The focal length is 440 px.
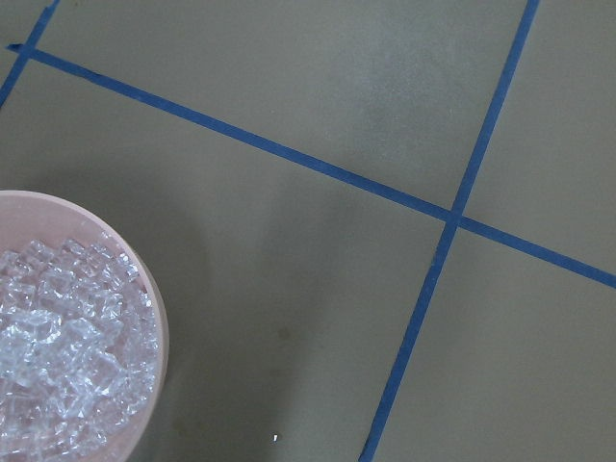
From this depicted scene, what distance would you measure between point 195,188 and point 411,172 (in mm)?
183

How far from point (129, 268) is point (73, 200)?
0.319 feet

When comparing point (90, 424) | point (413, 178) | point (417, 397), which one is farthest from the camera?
point (413, 178)

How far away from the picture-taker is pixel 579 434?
1.138 ft

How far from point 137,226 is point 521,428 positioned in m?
0.348

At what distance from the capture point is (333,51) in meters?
0.394

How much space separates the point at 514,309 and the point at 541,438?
101 mm

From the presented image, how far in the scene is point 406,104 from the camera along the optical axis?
1.269ft

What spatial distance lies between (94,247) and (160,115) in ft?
0.421

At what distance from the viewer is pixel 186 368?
35.2cm

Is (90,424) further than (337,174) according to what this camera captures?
No

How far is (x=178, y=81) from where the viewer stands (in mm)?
389

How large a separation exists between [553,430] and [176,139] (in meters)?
0.387

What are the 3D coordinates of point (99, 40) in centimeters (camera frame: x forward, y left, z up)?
(39.4, 18.6, 16.8)

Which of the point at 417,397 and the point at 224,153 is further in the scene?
the point at 224,153

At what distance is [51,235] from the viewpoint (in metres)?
0.330

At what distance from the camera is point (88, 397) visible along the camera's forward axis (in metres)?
0.312

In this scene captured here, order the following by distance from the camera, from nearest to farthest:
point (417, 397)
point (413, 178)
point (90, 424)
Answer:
1. point (90, 424)
2. point (417, 397)
3. point (413, 178)

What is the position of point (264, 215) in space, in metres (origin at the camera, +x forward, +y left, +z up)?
(0.372, 0.038, 0.012)

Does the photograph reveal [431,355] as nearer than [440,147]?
Yes

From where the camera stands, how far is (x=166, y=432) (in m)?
0.345

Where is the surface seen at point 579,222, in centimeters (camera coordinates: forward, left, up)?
(37.2, -22.7, 0.6)

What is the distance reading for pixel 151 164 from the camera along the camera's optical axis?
37.8 cm
